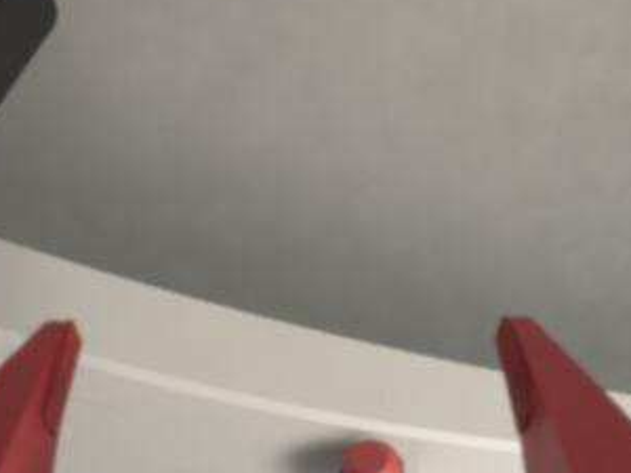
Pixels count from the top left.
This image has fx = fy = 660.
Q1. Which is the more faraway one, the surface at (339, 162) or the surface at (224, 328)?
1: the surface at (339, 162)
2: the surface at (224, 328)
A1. 1

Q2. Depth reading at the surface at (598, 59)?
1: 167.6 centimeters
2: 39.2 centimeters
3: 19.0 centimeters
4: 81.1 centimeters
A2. 4

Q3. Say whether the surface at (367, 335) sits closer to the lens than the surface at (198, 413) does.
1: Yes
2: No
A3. 2

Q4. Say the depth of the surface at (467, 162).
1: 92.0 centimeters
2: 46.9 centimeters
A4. 1

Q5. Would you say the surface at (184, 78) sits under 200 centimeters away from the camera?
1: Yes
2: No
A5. 1

